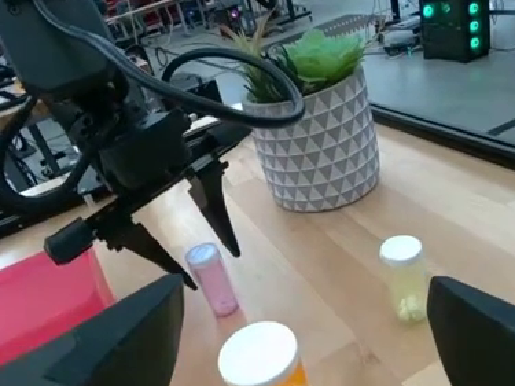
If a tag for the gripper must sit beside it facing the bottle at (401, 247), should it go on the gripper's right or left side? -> right
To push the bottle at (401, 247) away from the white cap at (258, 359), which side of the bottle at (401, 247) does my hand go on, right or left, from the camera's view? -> left
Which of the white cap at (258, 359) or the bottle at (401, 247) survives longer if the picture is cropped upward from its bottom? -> the bottle
